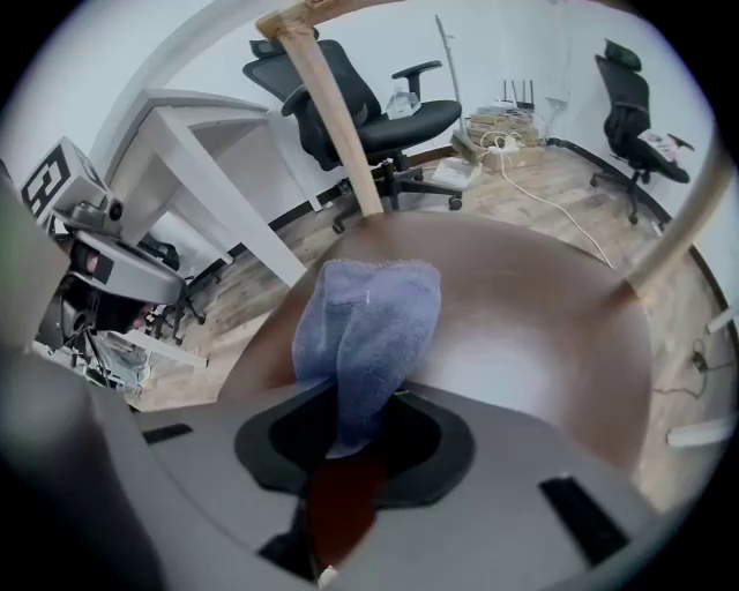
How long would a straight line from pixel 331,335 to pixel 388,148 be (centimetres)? 51.8 centimetres
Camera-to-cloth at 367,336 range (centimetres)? 9.0 centimetres
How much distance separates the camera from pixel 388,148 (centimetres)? 38.6 centimetres
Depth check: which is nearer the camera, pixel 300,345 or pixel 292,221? pixel 300,345
